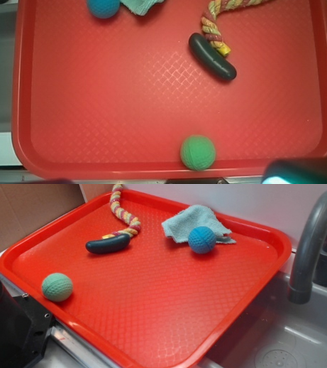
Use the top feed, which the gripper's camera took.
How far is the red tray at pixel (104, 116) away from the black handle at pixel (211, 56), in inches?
6 in
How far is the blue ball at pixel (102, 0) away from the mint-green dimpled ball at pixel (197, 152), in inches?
8 in
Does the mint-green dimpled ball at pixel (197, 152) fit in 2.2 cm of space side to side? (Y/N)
N
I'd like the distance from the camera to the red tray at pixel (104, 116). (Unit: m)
0.29 m
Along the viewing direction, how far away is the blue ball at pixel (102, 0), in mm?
264 mm
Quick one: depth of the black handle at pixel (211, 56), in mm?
275 mm
